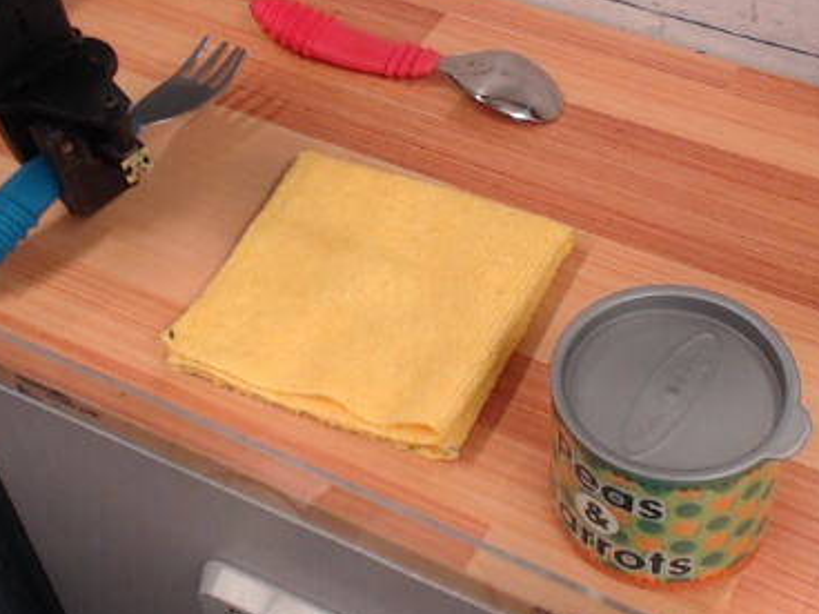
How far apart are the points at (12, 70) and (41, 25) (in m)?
0.017
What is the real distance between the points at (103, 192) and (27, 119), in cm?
3.8
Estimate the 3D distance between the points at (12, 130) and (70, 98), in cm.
6.5
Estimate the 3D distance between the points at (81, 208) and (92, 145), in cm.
3.4
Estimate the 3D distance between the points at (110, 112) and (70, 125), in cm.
2.6
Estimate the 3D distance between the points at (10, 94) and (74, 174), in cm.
3.6
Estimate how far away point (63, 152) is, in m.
0.435
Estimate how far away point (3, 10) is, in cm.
40.7
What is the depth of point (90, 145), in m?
0.437
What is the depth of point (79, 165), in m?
0.443
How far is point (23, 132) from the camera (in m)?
0.475
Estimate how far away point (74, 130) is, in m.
0.433
